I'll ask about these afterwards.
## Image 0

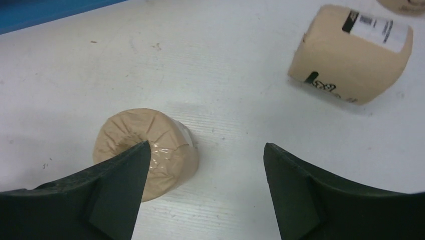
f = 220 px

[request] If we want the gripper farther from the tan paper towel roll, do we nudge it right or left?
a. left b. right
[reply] a. left
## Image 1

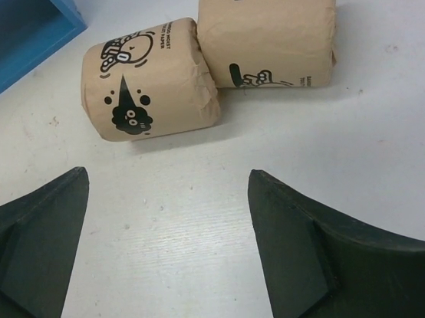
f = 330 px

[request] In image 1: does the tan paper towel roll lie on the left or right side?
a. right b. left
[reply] b. left
